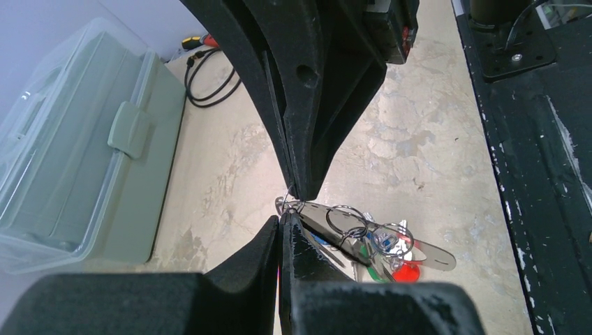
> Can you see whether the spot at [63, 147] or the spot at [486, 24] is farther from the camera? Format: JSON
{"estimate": "spot at [63, 147]"}
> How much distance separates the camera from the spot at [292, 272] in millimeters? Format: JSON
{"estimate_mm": 81}
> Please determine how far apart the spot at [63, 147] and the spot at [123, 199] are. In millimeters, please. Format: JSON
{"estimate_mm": 109}
